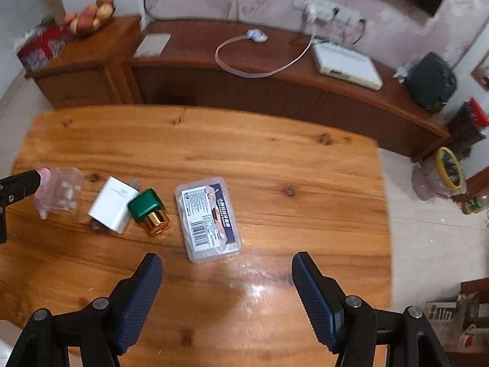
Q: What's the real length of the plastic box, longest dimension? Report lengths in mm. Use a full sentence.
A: Along its longest axis, the plastic box measures 85 millimetres.
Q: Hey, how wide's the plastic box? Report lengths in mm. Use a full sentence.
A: The estimated width of the plastic box is 56 millimetres.
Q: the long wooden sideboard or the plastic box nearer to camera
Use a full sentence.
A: Comparing the long wooden sideboard with the plastic box, the nearer to the camera is the plastic box.
